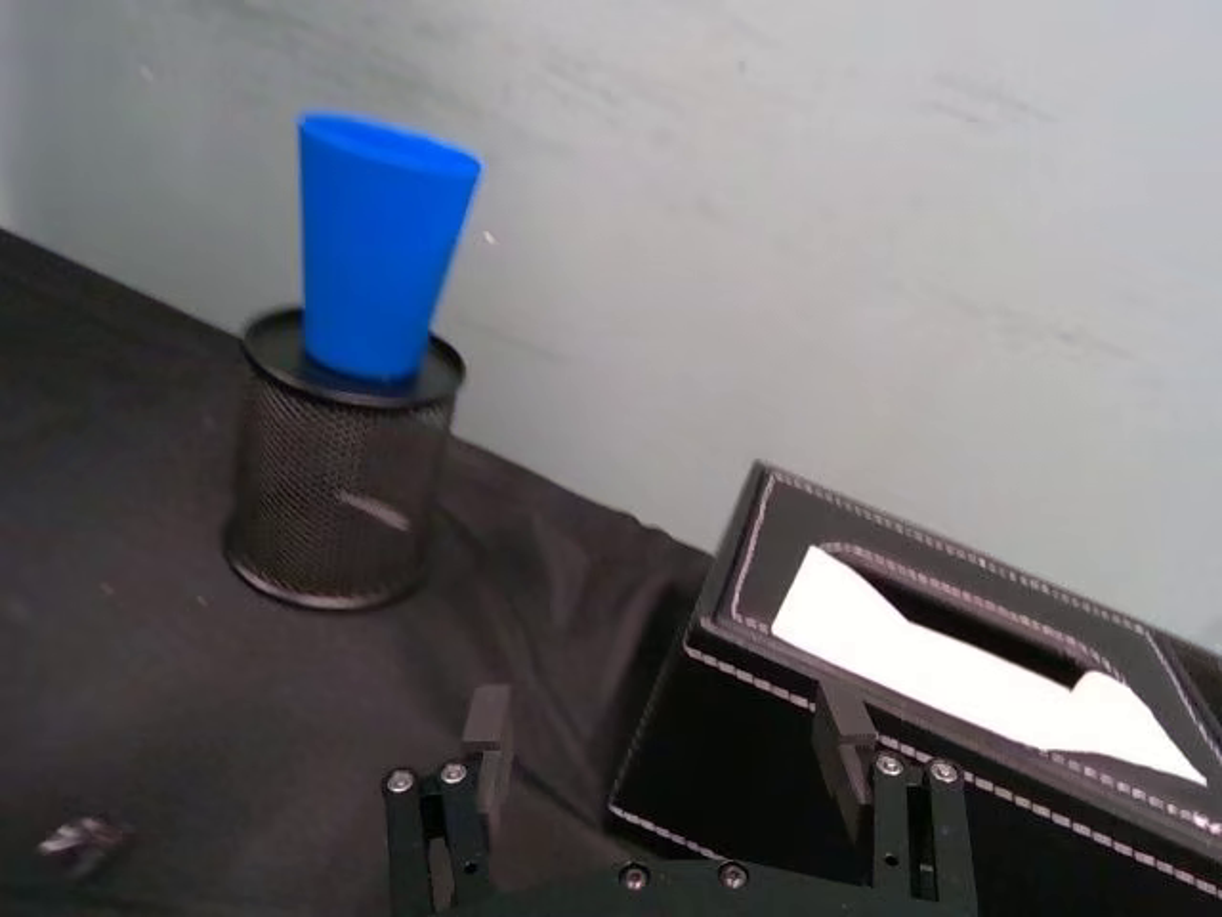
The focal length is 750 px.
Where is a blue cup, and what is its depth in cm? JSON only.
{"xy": [388, 190], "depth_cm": 23.9}
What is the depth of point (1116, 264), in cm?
57.5
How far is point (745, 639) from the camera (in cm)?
21.0
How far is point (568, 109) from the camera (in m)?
0.658
